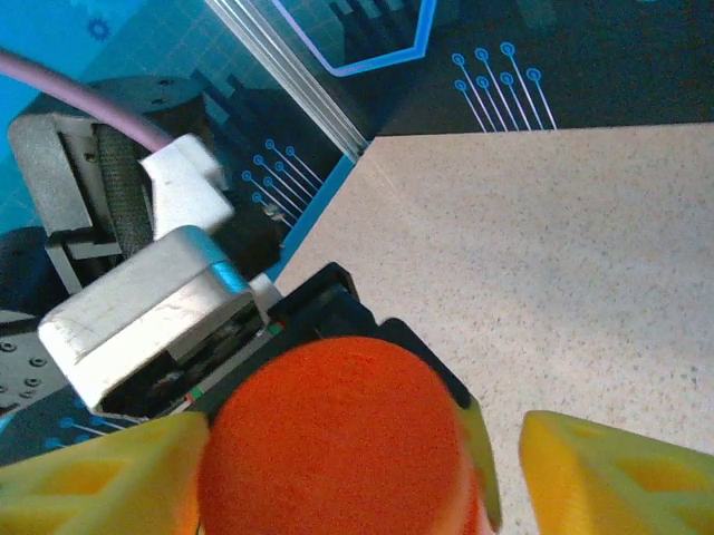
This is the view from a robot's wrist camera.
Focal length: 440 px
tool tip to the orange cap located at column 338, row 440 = 1.7 cm
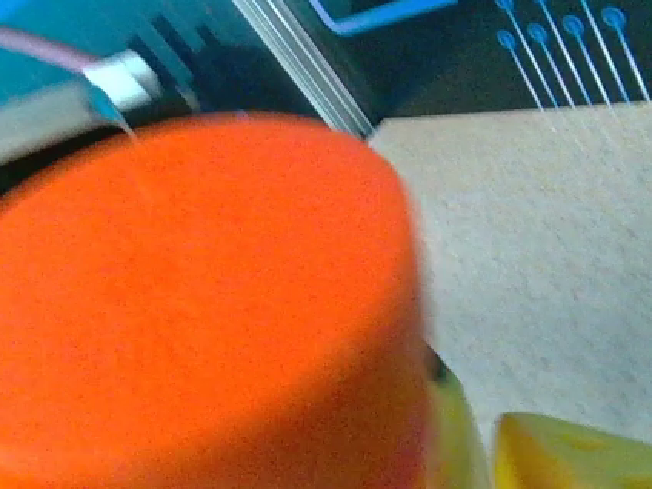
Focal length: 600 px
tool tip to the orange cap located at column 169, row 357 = 5.0 cm
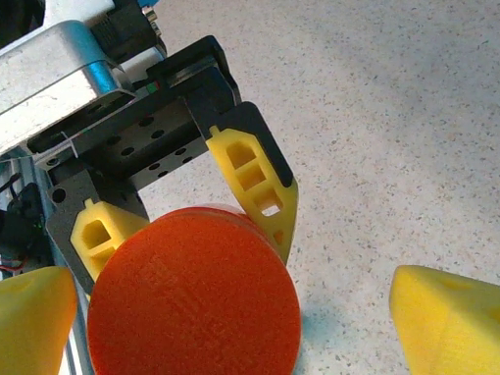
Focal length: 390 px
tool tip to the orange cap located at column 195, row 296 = 1.1 cm
